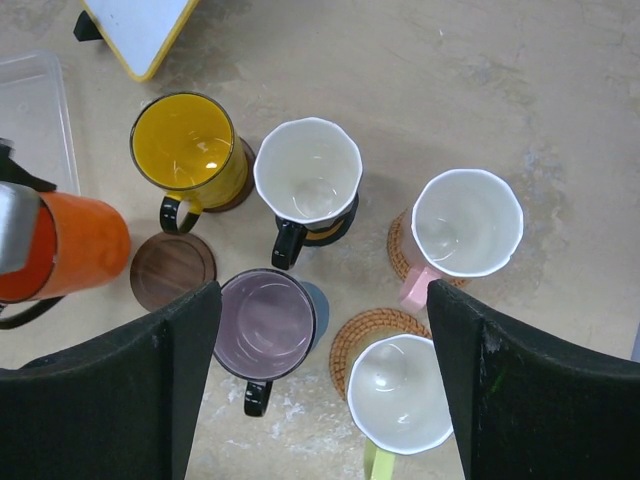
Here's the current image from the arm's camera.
the white-pink mug located at (463, 229) ↔ the dark brown coaster located at (172, 264) distance - 29.4 centimeters
object width the yellow cup located at (185, 144) - 8.5 centimeters
